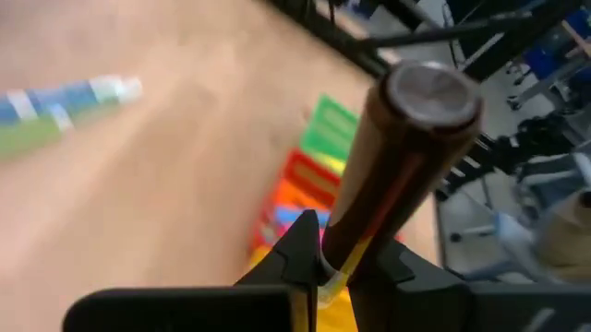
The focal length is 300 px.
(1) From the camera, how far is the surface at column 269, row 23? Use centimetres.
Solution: Approximately 52.9 cm.
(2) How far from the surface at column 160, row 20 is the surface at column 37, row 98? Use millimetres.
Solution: Straight line: 192 mm.
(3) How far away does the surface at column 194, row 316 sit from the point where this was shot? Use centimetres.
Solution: The surface at column 194, row 316 sits about 3.6 cm away.
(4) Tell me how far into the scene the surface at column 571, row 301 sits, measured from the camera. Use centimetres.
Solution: Its depth is about 3.5 cm.
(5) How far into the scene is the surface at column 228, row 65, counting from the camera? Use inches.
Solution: About 16.4 in.
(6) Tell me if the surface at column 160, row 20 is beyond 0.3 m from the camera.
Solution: Yes.
